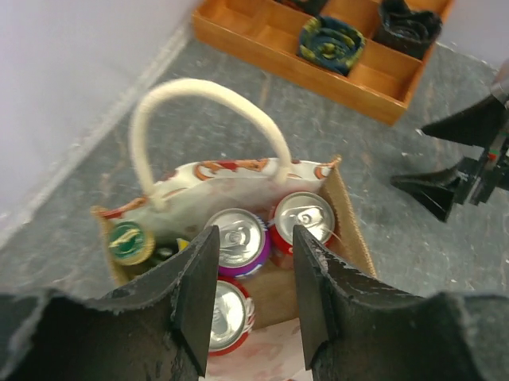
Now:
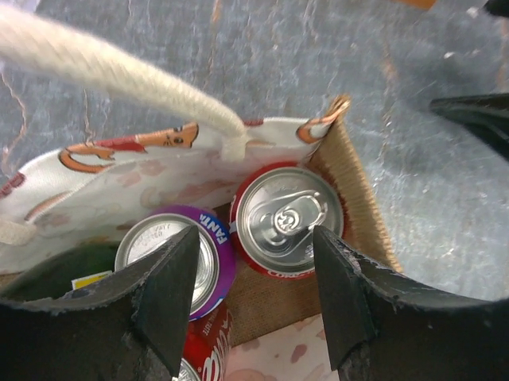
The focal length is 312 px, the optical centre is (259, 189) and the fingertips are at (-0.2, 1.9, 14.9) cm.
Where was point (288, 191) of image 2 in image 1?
[306, 204]
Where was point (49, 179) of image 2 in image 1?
[183, 178]
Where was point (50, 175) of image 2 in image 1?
[185, 175]
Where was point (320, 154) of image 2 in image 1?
[325, 187]
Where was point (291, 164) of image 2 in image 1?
[308, 191]
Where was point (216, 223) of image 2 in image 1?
[261, 221]
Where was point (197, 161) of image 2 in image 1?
[257, 183]
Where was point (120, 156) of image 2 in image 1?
[221, 172]
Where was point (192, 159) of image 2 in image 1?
[255, 181]
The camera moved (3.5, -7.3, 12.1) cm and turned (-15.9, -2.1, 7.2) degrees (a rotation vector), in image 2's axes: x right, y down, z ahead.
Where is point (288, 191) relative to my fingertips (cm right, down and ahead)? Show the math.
Same point in image 1: (306, 204)
Lens distortion: small
Corrected for the turn = (306, 204) rotated by (15.9, 2.1, -7.2) degrees = (315, 109)
Parallax in y = 109 - 191 = -82 px
Pixels from centre = 109 - 189 = -80 px
Depth = (focal length · move down - pixels from centre · move ahead) / parallax = (312 · (-7.3) - (-80) · 12.1) / (-82) = (-2277.6 - (-968)) / (-82) = -1309.6 / (-82) = 16.0 cm
Right of the camera = (x - centre x) · depth / focal length = (288 - 259) · 16.0 / 312 = 1.5 cm
Down from the camera = (y - centre y) · depth / focal length = (191 - 189) · 16.0 / 312 = 0.1 cm
Offset = (right, down, depth) - fingertips = (1.5, 0.1, 16.0) - (-0.2, 1.9, 14.9) = (1.7, -1.8, 1.1) cm
Is that point where the fingertips would close? no
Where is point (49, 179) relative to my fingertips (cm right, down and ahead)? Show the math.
Same point in image 1: (183, 178)
Lens distortion: small
Corrected for the turn = (183, 178) rotated by (15.9, 2.1, -7.2) degrees = (185, 98)
Parallax in x = 185 - 49 = 136 px
Pixels from centre = 185 - 259 = -74 px
Depth = (focal length · move right - pixels from centre · move ahead) / parallax = (312 · 3.5 - (-74) · 12.1) / 136 = (1092 - (-895.4)) / 136 = 1987.4 / 136 = 14.6 cm
Right of the camera ≈ -10.0 cm
Down from the camera ≈ -0.5 cm
Offset = (right, down, depth) - fingertips = (-10.0, -0.5, 14.6) - (-0.2, 1.9, 14.9) = (-9.8, -2.4, -0.3) cm
Is that point where the fingertips would close? no
